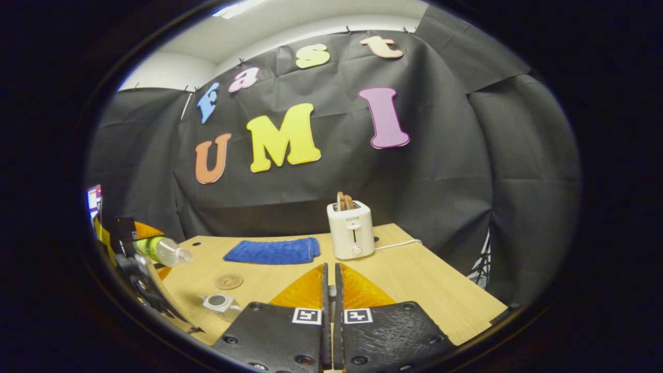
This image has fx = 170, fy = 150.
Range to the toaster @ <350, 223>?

0.431 m

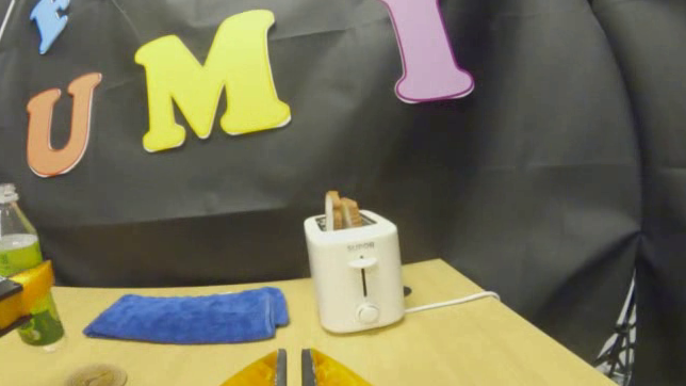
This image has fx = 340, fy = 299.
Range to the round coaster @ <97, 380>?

0.340 m

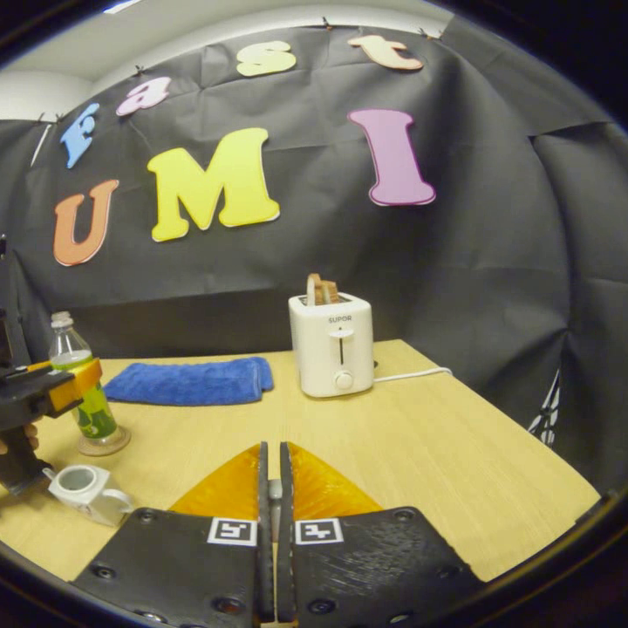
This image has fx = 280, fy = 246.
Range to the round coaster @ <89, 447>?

0.299 m

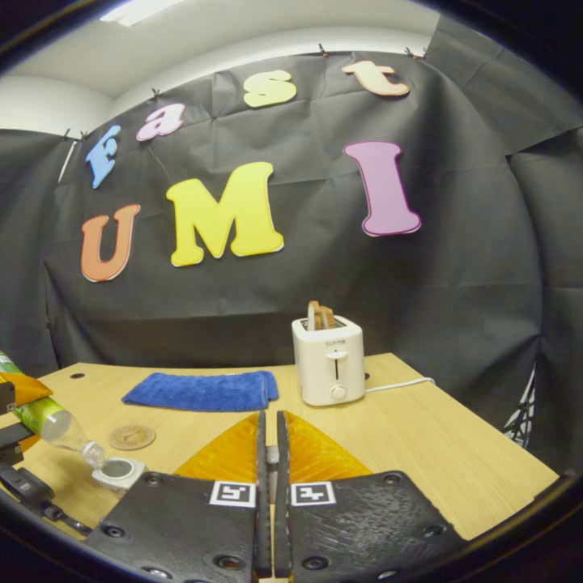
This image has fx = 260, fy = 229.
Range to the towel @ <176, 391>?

0.541 m

